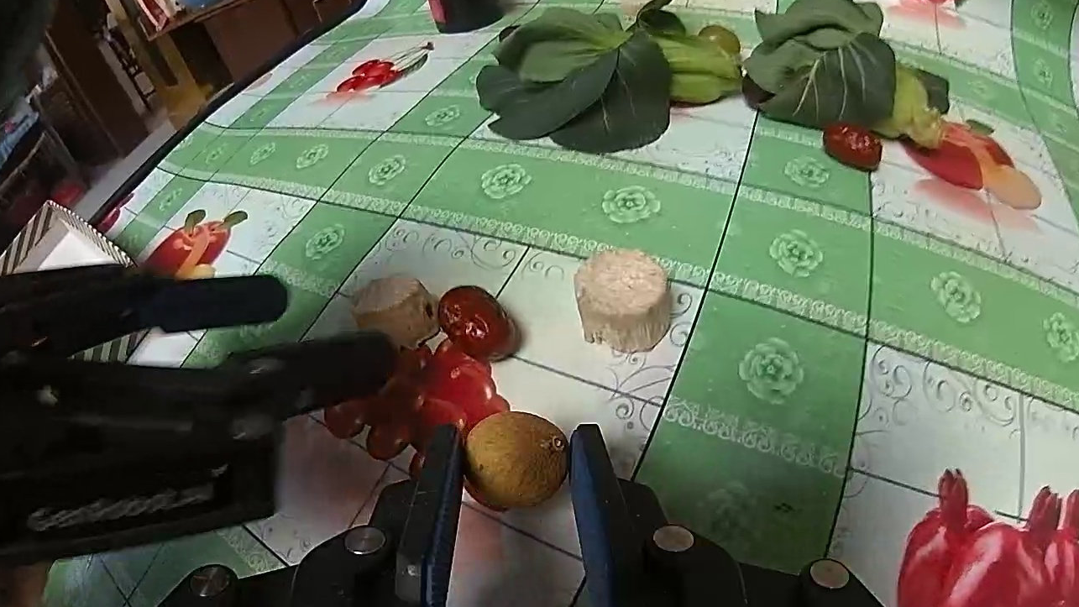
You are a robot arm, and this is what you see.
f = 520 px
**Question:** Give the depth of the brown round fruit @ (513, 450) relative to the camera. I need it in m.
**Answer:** 0.113 meters

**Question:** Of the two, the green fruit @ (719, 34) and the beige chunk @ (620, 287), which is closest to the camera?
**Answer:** The beige chunk

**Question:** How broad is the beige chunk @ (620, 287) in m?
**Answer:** 0.028 meters

